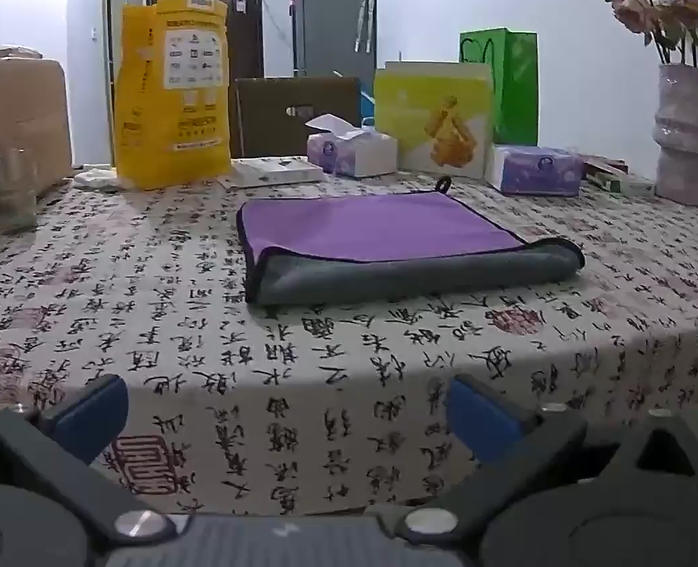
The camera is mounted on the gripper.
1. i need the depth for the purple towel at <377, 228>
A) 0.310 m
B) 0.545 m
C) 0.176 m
B
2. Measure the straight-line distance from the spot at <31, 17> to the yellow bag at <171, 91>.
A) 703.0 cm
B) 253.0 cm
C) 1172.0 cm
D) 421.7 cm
B
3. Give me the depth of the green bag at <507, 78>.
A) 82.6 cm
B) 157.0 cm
A
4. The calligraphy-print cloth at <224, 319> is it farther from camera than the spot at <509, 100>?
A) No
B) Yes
A
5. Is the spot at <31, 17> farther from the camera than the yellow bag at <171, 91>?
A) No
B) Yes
B
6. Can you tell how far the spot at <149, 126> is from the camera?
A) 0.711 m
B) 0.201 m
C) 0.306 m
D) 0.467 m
A
